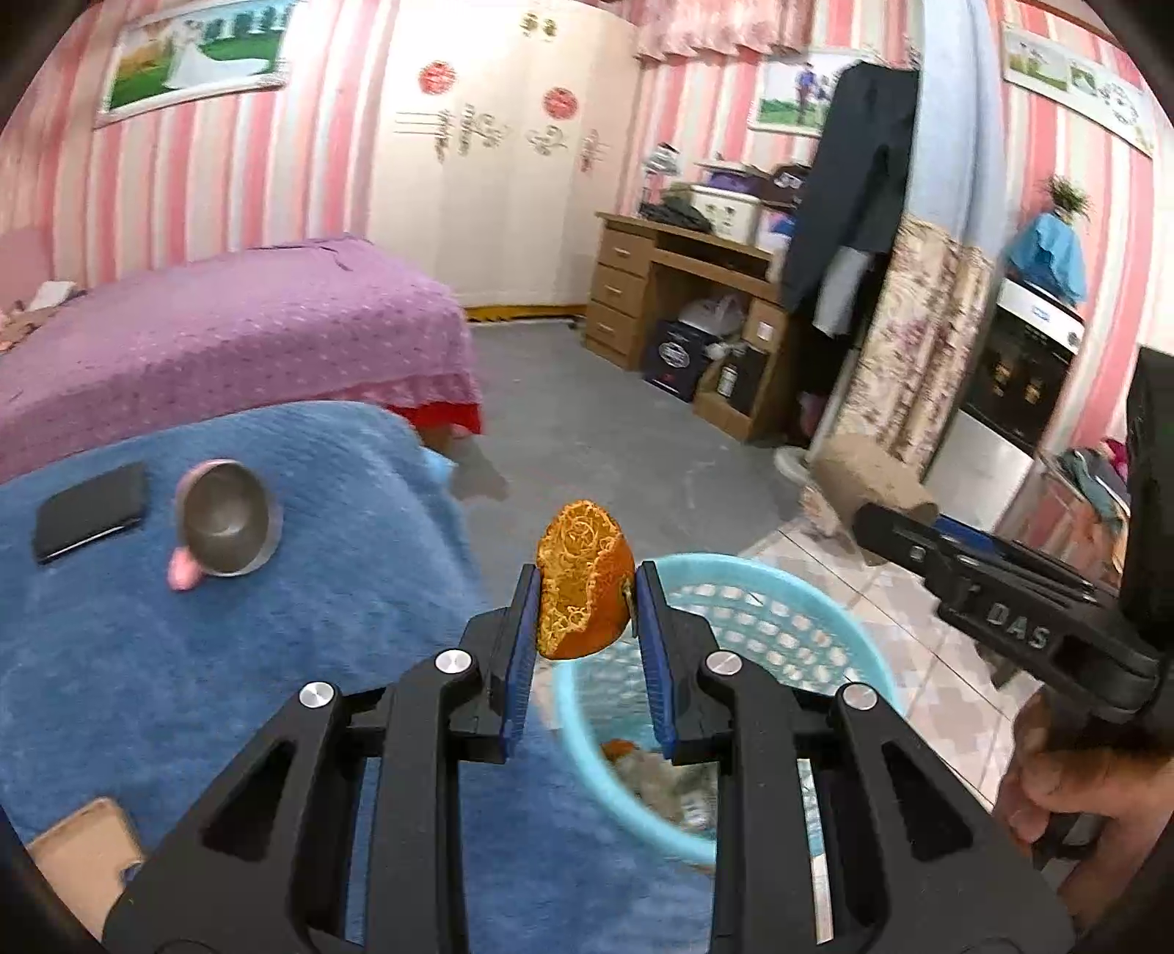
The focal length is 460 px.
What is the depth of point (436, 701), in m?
0.064
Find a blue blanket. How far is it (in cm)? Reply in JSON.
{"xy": [221, 661], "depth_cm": 18.6}
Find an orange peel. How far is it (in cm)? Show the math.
Location: (584, 580)
Edge pixels: (584, 500), (586, 656)
Size in the image = √((586 − 584)² + (656 − 500)²) = 156 px
Real size ≈ 4.1 cm
Depth = focal length × real size / size in the image = 460 × 4.1 / 156 = 12.1 cm
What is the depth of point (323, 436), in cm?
37.7
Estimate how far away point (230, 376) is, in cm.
72.6
